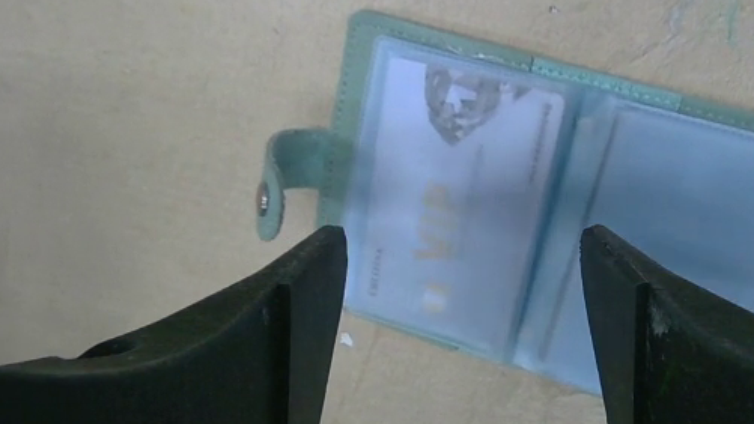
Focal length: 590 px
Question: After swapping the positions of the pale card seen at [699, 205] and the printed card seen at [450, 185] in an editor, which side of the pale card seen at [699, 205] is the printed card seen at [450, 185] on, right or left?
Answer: right

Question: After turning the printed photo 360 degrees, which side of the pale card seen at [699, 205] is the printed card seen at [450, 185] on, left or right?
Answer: left

